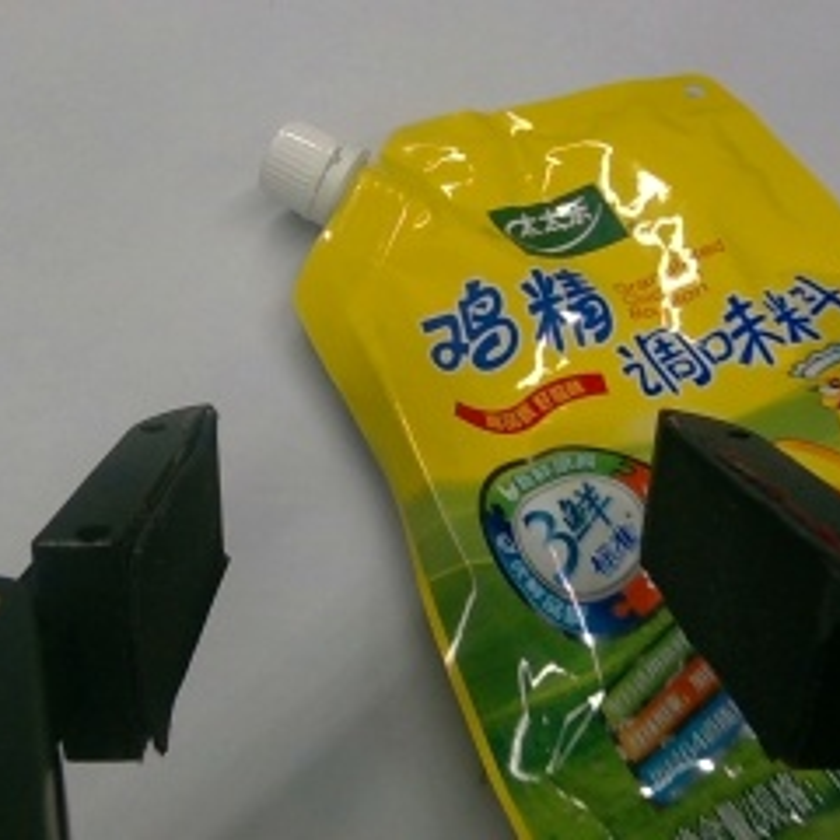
* **gripper opening for the white screw cap at (313, 169):** 2 cm
* **the white screw cap at (313, 169) z-depth:** 18 cm
* **Distance (the pouch at (670, 330), the white screw cap at (313, 169)):** 9 cm
